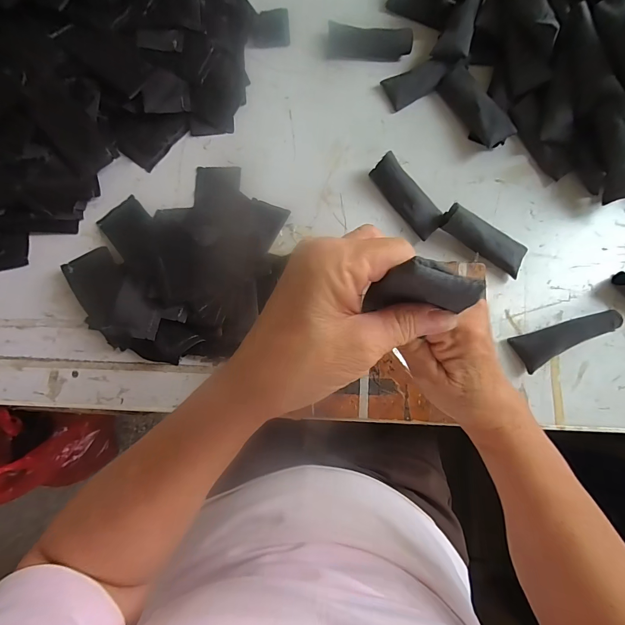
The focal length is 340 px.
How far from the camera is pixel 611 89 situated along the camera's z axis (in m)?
0.357

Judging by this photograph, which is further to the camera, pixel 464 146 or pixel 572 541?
pixel 464 146

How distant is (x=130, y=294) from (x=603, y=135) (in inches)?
21.73

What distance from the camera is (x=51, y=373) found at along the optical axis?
0.382m

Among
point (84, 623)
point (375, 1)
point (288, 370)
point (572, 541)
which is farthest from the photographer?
point (375, 1)

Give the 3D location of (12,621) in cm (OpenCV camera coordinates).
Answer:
(-15.1, 15.5, 16.9)

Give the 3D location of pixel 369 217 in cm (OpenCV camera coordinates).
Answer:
(6.9, -11.5, 40.6)

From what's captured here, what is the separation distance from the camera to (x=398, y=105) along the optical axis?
427mm

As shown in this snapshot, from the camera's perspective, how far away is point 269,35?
449mm

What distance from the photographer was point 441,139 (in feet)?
1.382

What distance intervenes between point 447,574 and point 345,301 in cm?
32.1

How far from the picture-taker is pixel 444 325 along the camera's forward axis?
0.163 m

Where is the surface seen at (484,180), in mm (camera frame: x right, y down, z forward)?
(211, -163, 413)

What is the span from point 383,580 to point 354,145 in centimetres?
44.7

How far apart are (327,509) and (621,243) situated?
1.483ft

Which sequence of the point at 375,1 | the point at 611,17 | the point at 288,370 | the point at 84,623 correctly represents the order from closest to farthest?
the point at 288,370 → the point at 84,623 → the point at 611,17 → the point at 375,1

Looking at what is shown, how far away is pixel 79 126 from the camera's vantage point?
1.301 ft

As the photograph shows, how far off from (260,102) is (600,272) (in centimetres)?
46.7

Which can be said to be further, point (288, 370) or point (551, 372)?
point (551, 372)

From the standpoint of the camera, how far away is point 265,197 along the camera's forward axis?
1.337 ft

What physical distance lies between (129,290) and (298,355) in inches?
12.07

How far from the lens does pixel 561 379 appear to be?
377 millimetres

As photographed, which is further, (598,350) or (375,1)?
(375,1)
